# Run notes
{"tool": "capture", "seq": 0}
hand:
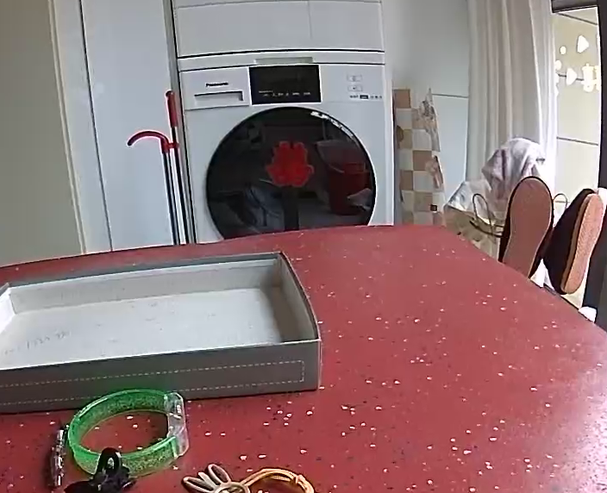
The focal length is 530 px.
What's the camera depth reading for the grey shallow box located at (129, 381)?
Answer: 0.32 m.
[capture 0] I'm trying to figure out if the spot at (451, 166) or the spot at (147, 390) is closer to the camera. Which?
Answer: The spot at (147, 390).
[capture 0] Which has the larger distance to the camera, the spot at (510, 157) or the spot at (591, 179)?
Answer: The spot at (591, 179).
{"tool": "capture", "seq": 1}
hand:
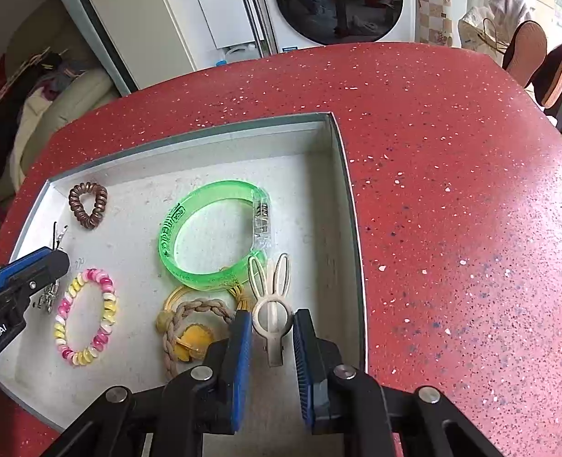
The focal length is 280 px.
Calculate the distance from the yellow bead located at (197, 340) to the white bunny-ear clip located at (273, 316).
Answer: 0.04 m.
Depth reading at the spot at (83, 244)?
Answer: 0.20 m.
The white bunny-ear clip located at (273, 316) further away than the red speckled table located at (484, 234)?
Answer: No.
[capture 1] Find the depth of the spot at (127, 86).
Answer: 0.91 m.
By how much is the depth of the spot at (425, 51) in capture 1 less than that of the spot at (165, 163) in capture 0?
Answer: 1.03 m.
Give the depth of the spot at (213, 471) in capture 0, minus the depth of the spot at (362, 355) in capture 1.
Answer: 0.16 m.
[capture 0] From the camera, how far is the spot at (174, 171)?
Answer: 1.33 m.
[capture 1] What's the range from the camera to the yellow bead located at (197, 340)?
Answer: 0.13 m.
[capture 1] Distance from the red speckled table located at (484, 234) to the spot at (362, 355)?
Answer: 0.12 m.
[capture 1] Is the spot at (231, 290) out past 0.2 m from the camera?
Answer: No.
